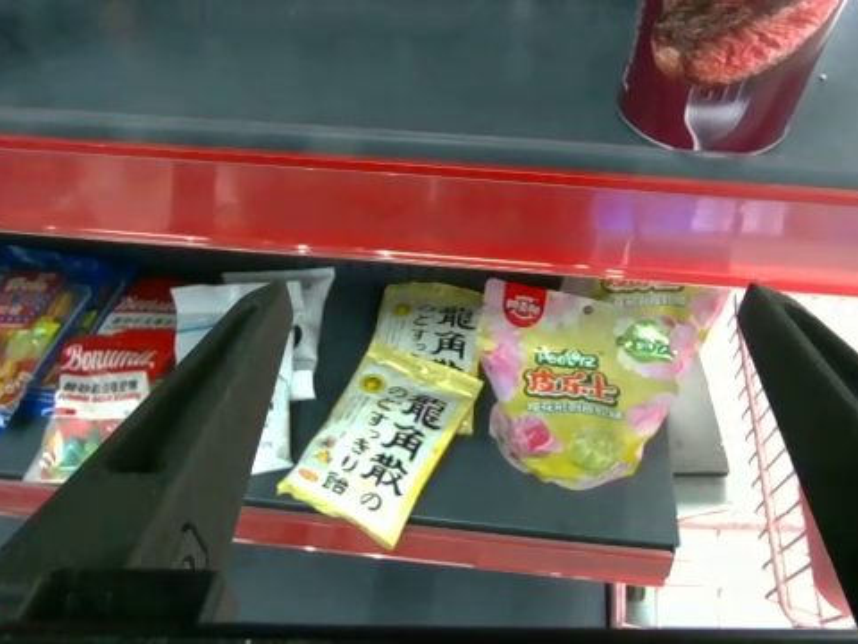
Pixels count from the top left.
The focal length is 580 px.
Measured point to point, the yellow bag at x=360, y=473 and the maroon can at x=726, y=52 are 18.5 inches apart.
